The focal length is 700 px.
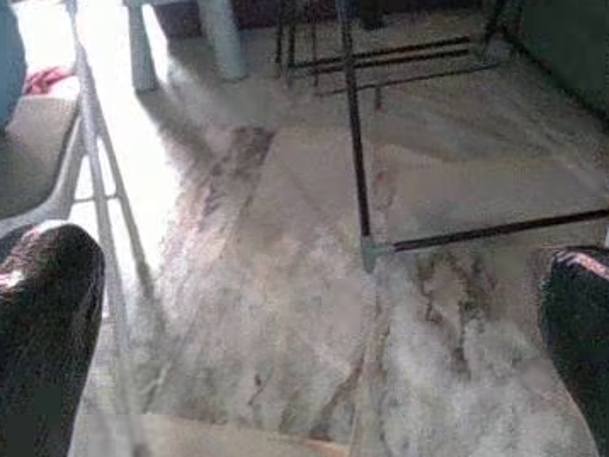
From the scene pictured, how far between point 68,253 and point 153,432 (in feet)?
3.200

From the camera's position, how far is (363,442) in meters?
0.977

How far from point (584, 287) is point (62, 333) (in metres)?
0.067

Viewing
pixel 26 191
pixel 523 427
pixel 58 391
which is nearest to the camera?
pixel 58 391

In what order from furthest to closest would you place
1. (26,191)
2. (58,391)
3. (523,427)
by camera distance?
(523,427) → (26,191) → (58,391)

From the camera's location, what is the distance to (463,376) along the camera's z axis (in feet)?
3.490

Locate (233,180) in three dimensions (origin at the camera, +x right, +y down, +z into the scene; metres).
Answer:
(-0.153, -0.104, 1.505)

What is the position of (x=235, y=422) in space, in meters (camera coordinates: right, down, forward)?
(-0.100, 0.281, 1.010)

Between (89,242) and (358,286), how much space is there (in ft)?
3.760

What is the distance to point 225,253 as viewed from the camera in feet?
4.304

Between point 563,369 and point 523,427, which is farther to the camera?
point 523,427

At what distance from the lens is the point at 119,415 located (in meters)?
1.024

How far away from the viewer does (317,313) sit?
1180 mm

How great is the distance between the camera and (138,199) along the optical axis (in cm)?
146.6

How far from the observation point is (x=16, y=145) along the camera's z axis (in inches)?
34.63

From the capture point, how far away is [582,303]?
0.306 feet

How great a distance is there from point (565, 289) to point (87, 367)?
0.067 metres

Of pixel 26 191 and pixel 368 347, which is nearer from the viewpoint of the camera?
pixel 26 191

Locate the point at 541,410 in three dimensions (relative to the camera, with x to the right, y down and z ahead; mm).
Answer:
(342, 262, 1013)

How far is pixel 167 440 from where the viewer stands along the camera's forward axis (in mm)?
989

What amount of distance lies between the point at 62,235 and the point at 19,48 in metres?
0.904

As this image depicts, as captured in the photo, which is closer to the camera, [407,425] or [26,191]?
[26,191]
